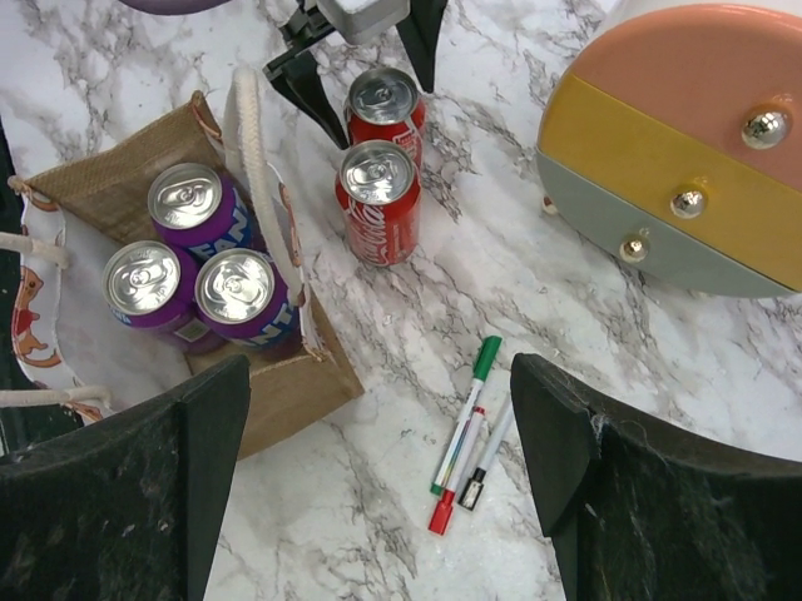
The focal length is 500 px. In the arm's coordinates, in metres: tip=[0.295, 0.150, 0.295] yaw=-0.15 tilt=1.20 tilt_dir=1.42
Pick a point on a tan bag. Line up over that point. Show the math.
Tan bag: pixel (295, 382)
Spot straight below the gripper: (393, 430)
Error right in the image ≈ -0.059 m
Error up in the image ≈ 0.020 m
Image right, in the arm's axes = (cos(yaw), sin(yaw)) = (cos(-0.15), sin(-0.15)) = (0.989, -0.149)
Image up, in the arm's axes = (-sin(yaw), cos(yaw)) = (0.149, 0.989)
Move = error right * image right + error up * image up = -0.059 * (0.989, -0.149) + 0.020 * (0.149, 0.989) = (-0.055, 0.029) m
Target = tip + move = (0.295, 0.150) + (-0.055, 0.029) = (0.240, 0.179) m
Distance to move = sqrt((-0.055)^2 + 0.029^2) = 0.062 m
Lined up before the move (within 0.02 m)? 0.062 >= 0.02, so no
